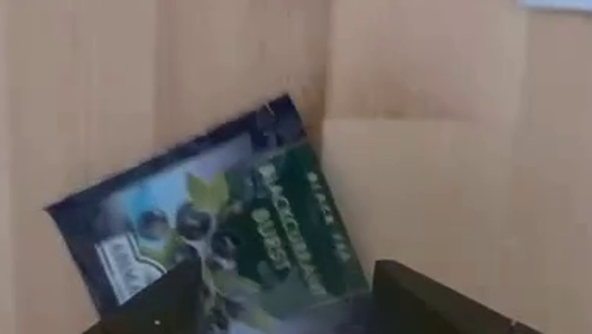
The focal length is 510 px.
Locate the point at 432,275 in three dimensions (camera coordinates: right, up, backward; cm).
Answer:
(3.5, -2.8, -13.3)

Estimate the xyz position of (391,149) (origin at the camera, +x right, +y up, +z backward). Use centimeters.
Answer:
(2.4, 0.4, -13.1)

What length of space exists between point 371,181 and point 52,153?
0.302 ft

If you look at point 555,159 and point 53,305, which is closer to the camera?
point 555,159

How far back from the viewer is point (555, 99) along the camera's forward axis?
0.414 feet

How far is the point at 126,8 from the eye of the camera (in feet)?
0.45

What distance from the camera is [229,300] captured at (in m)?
0.13

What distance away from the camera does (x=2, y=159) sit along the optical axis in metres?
0.14

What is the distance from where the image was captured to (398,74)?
0.13 meters

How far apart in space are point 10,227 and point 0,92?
0.133 ft

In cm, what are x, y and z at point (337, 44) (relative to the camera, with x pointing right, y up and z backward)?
(1.0, 3.1, -13.1)

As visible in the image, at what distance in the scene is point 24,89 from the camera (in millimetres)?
143

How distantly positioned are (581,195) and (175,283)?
99 millimetres

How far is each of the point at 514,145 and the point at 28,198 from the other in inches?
5.33

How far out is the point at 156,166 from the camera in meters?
0.13

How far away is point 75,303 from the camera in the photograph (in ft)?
0.48

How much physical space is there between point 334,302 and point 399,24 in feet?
0.23

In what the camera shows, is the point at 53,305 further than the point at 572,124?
Yes

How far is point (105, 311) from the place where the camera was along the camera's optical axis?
0.443 feet

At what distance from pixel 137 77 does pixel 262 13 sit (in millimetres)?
38
